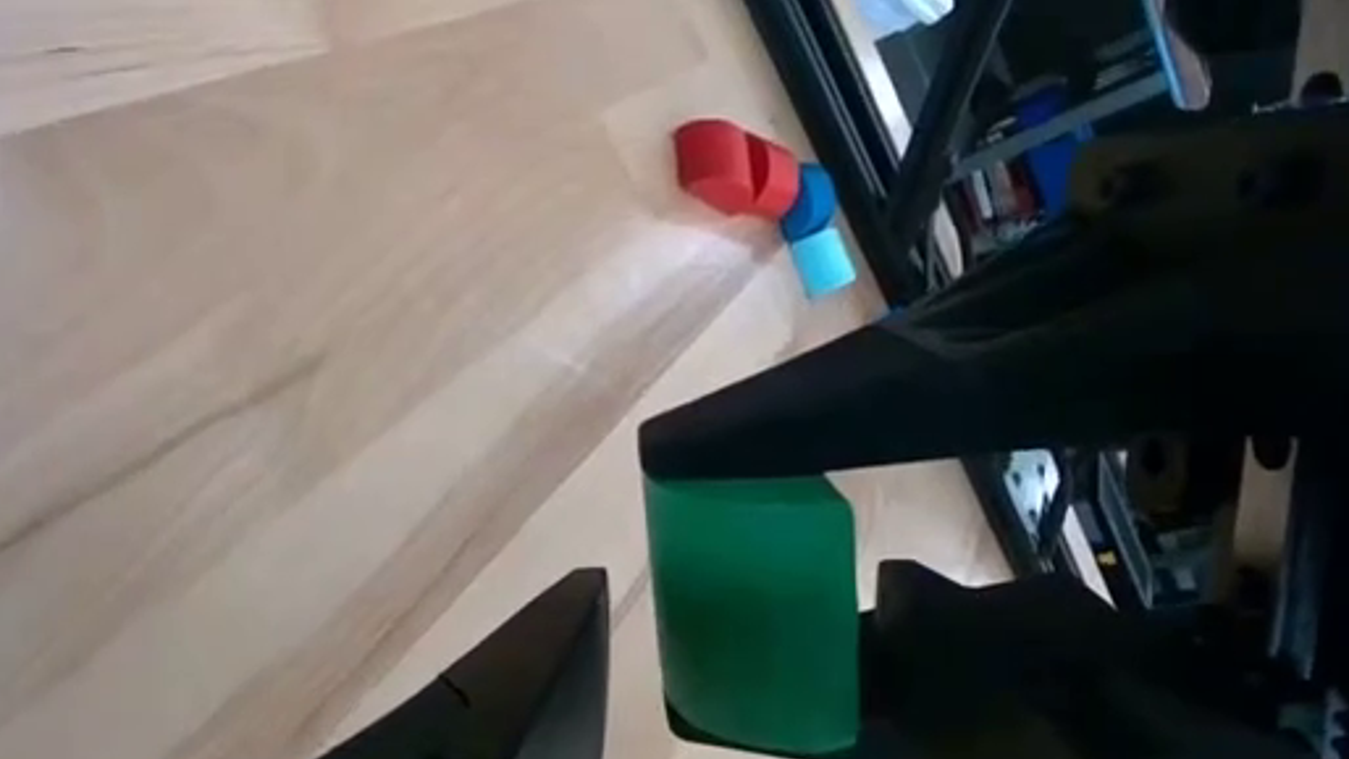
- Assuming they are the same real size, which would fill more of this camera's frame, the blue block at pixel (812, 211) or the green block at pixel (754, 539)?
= the green block
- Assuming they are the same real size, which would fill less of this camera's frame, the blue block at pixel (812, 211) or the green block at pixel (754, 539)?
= the blue block
